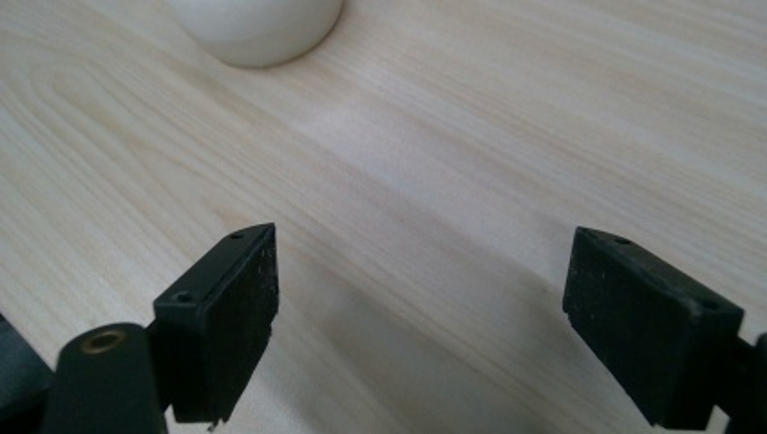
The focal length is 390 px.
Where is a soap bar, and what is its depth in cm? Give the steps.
Location: (257, 28)
Edge pixels: (189, 34), (328, 34)
Apparent span = 328 − 189 = 139 px
True span ≈ 4.9 cm
Depth = focal length × true span ÷ apparent span = 390 × 4.9 ÷ 139 = 13.7 cm
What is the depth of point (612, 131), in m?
0.128
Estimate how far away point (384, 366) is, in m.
0.112
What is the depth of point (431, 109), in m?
0.138
